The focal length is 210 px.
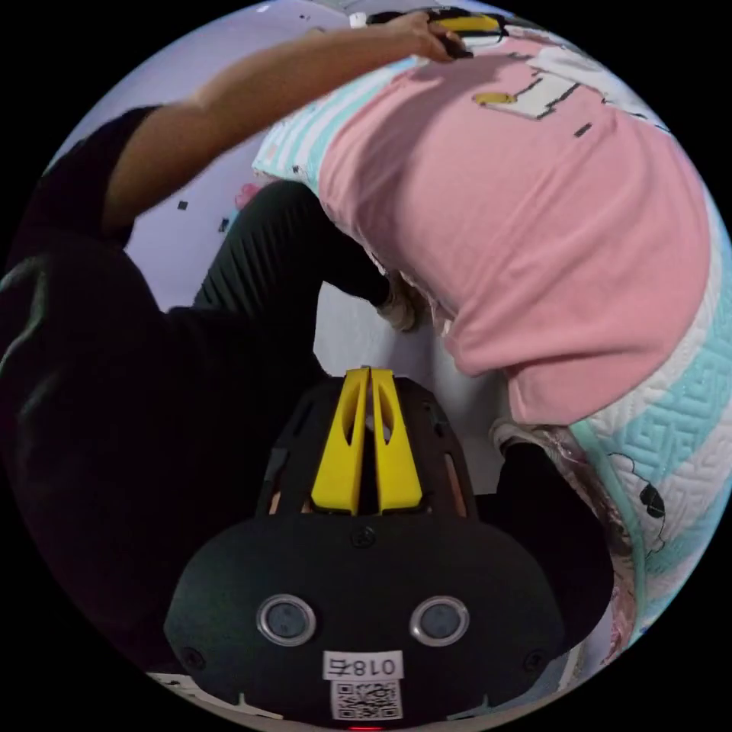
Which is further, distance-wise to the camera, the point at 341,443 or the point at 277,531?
the point at 341,443

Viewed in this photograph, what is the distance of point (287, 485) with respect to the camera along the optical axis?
0.061 m

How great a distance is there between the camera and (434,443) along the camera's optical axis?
0.075 m

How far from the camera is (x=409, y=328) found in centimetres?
61.4

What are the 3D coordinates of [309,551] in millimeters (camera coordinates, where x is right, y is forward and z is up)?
(-14, 40, -44)

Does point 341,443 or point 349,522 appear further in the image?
point 341,443

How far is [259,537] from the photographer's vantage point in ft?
0.136

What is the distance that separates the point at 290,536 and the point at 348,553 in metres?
0.015

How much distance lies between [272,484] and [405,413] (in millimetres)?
58

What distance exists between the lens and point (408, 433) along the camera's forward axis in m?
0.079

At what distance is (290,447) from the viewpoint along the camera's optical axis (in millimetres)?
73

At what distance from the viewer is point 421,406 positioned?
0.298 feet

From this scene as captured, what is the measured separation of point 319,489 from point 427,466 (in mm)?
36

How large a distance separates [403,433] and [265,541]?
0.059 meters

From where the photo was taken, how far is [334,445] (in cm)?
7.4

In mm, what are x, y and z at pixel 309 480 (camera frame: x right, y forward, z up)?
(-19, 63, -35)

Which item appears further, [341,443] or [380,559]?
[341,443]

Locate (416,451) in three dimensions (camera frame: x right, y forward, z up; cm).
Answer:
(1.7, 7.2, -2.8)

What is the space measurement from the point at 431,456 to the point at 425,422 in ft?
0.054

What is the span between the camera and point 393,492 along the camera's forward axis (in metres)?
0.060
